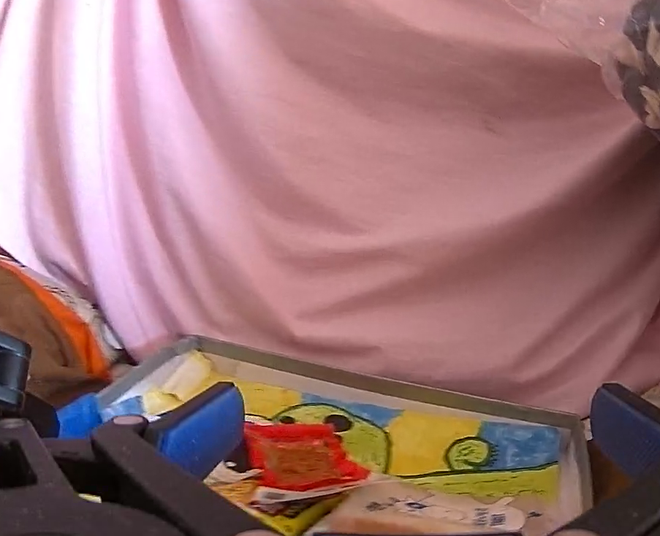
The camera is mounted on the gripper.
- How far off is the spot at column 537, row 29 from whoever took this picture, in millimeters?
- About 460 mm from the camera.
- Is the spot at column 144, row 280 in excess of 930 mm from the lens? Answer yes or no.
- No.
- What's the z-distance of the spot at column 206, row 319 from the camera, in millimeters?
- Roughly 498 mm.
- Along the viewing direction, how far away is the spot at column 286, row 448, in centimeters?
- The camera is 37.0 cm from the spot at column 286, row 448.
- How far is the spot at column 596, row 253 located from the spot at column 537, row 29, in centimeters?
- They're about 22.4 cm apart.
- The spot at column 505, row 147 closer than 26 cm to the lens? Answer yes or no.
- No.
